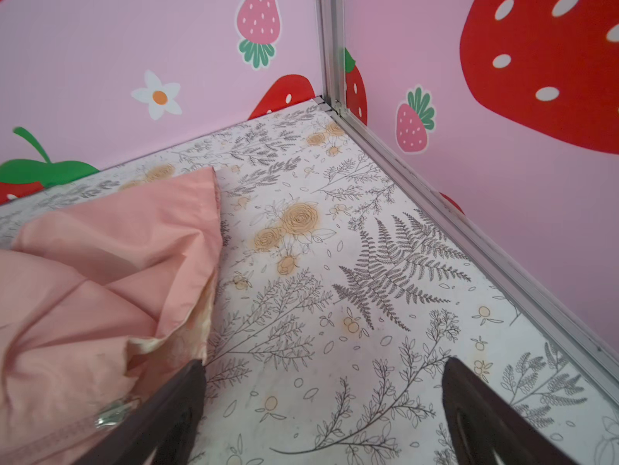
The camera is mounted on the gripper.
So which is further, the point at [498, 364] or the point at [326, 111]? -> The point at [326, 111], it's more distant.
So which is further, the point at [315, 412] or the point at [432, 290]? -> The point at [432, 290], it's more distant.
I want to know how far the point at [525, 326] is from the camera. Give it in mm. -> Around 190mm.
distance from camera to the point at [287, 300], in mm? -> That's 232mm.
Compute the depth of the point at [305, 340] in camera coordinates. Give it in mm. -> About 210mm from the camera.
How far is it from the point at [287, 300] over to the point at [498, 364], in mm? -> About 166mm apart.
